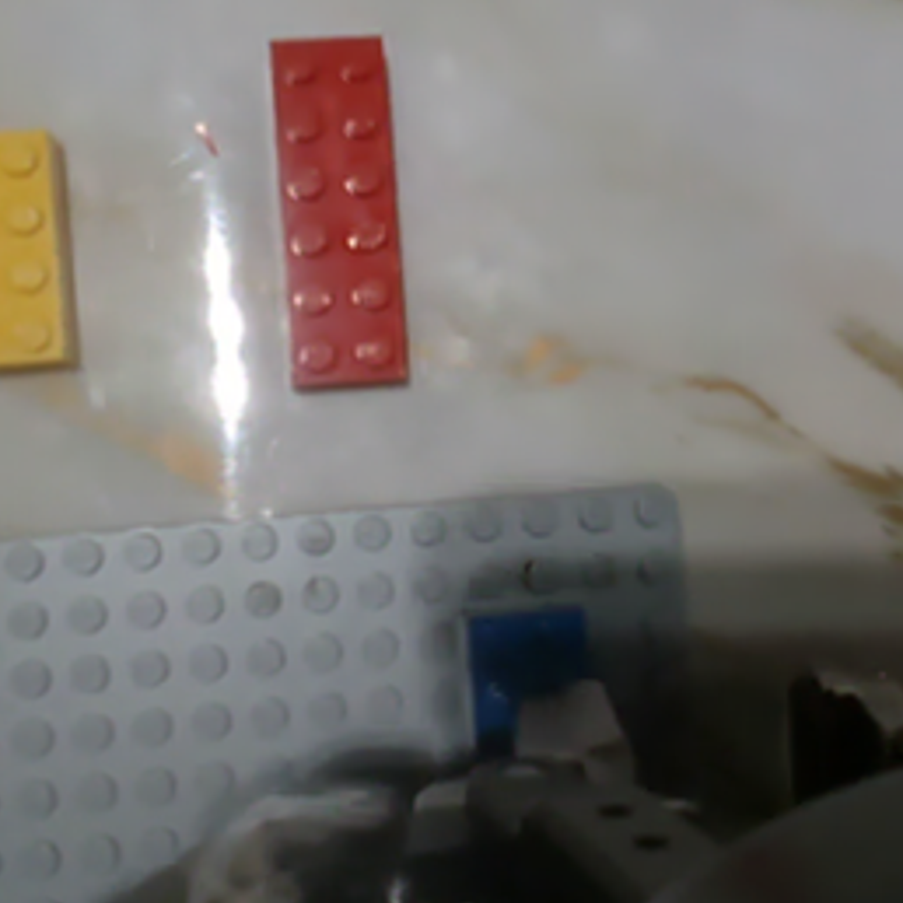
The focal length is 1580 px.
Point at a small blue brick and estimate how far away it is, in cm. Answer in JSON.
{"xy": [523, 656], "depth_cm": 20.5}
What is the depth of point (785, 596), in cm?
22.7
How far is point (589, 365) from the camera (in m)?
0.228
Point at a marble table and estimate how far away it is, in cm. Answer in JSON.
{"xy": [869, 145], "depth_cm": 23.2}
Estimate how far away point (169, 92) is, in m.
0.228
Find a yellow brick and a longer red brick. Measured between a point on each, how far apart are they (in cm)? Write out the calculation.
Yellow brick: pixel (1, 253), depth ≈ 21.7 cm
Longer red brick: pixel (337, 215), depth ≈ 22.2 cm
Difference across the image ≈ 4.6 cm
Depth difference = 22.2 − 21.7 = 0.5 cm
Straight-line distance = √(difference across the image² + depth difference²) = √(4.6² + 0.5²) = 4.6 cm
